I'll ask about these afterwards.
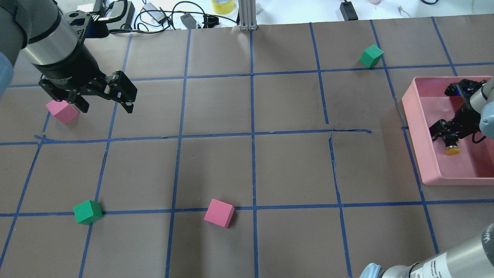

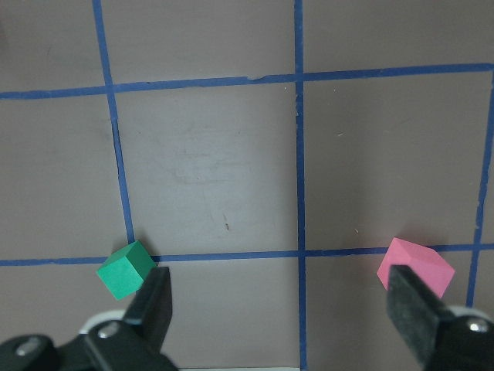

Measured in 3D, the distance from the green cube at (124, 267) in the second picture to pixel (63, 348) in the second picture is 38.2 centimeters.
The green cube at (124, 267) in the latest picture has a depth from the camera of 46.0 centimeters.
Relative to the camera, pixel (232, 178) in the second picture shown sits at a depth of 48.2 centimeters.
